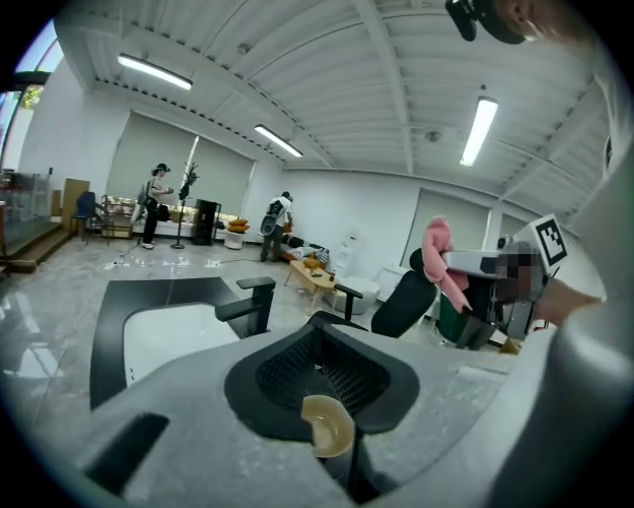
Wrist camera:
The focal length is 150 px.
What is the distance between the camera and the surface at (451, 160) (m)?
about 1.85m
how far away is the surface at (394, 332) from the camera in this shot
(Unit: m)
about 0.68m
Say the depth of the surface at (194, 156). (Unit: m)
about 2.77m
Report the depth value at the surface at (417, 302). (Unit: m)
about 0.64m
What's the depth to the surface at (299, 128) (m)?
about 2.47m
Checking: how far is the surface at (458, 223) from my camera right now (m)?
about 2.39m
